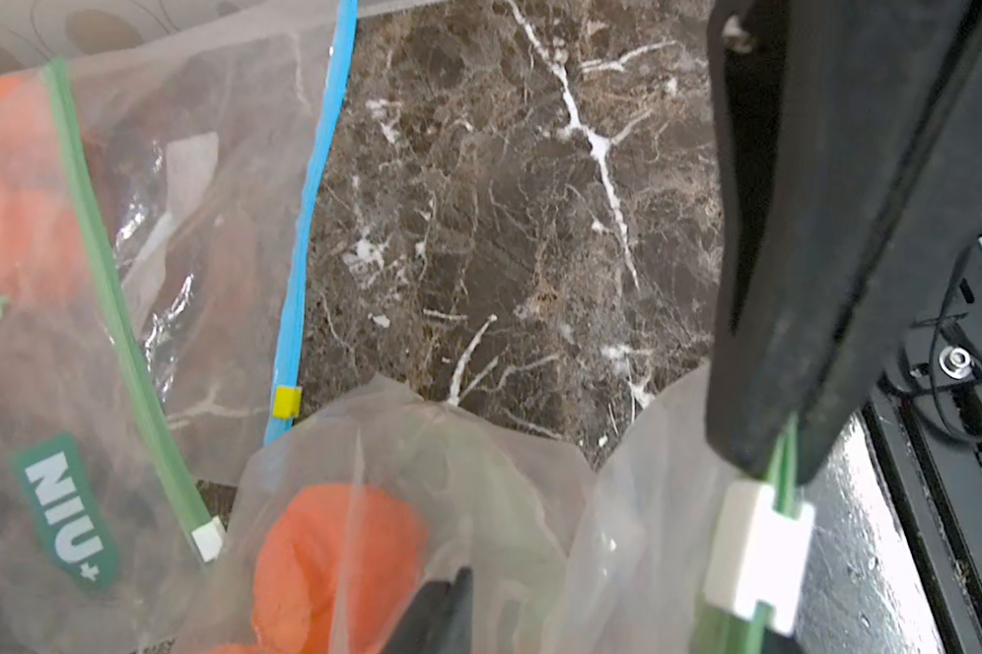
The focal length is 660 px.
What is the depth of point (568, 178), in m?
0.427
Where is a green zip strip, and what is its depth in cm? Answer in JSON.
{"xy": [174, 473], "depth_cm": 28.9}
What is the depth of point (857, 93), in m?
0.076
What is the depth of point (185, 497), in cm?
28.9
